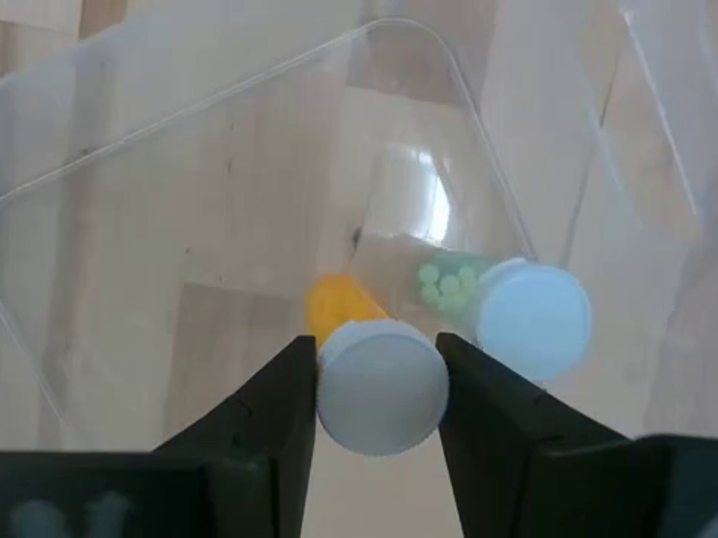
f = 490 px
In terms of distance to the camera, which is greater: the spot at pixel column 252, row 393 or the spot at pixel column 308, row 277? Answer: spot at pixel column 308, row 277
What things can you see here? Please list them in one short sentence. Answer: I can see a black gripper, two small white-capped bottles, a clear plastic bin and a wooden surface.
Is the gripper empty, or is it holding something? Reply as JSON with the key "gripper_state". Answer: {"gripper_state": "holding something"}
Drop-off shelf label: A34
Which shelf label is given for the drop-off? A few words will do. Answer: Shelf label A34.
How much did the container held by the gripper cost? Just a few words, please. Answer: Can't tell from the photo.
